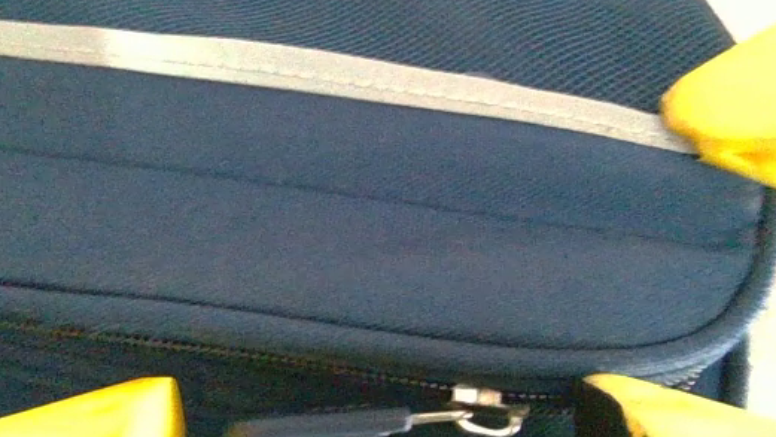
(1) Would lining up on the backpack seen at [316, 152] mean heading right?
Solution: no
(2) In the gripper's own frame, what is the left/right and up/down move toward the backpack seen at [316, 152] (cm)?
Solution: You'd move 1.2 cm to the left and 2.9 cm up.
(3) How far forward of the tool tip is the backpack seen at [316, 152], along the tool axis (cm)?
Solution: Looks like 3.5 cm.
